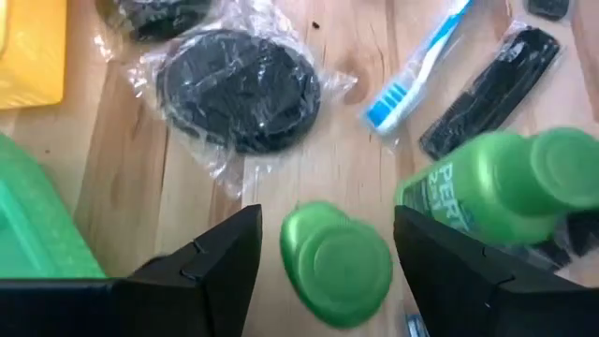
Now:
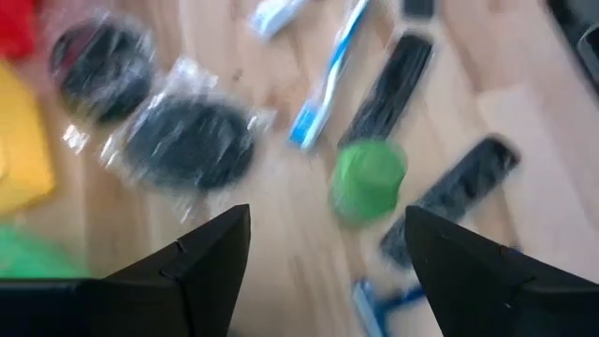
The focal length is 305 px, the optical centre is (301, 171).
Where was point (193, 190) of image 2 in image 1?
[230, 146]
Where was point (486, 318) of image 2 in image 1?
on the gripper
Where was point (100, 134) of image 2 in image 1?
[134, 48]
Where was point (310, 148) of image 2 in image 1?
[388, 133]
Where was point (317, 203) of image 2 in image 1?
[379, 204]
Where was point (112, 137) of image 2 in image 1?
[147, 57]
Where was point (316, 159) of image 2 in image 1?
[392, 150]
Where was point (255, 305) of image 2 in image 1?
[274, 311]
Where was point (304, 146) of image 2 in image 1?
[381, 130]
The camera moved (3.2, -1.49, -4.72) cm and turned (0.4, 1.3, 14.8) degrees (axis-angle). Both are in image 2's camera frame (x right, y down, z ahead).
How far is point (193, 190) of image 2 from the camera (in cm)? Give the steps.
Match in image 1: (230, 146)
Lens distortion: small
Corrected for the turn = (230, 146) rotated by (-0.4, -1.3, -14.8) degrees = (219, 168)
Shift in x = 219 - 193 = 26 px
Pixels from centre = 219 - 301 = -82 px
Depth = (focal length * move right - pixels from centre * move ahead) / shift = (305 * 3.2 - (-82) * (-4.72)) / 26 = (976 - 387.04) / 26 = 588.96 / 26 = 22.7 cm
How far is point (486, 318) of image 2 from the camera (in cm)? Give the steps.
Match in image 1: it moves with the camera, so can't triangulate
Depth by eye: about 6.7 cm
